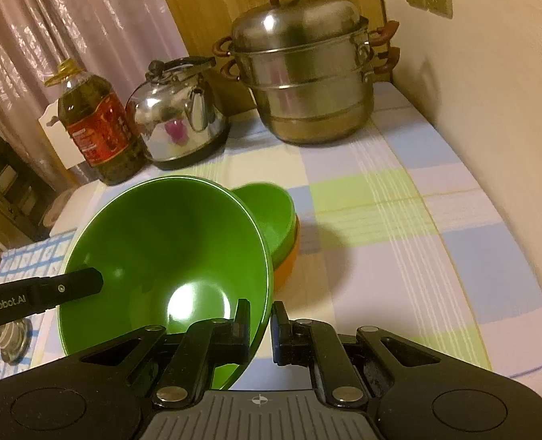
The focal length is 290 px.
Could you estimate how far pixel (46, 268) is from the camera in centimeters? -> 103.7
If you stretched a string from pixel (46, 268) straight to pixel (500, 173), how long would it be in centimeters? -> 153.3
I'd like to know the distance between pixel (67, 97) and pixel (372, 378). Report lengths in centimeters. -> 77.2
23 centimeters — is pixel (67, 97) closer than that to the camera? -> no
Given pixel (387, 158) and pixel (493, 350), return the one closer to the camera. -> pixel (493, 350)
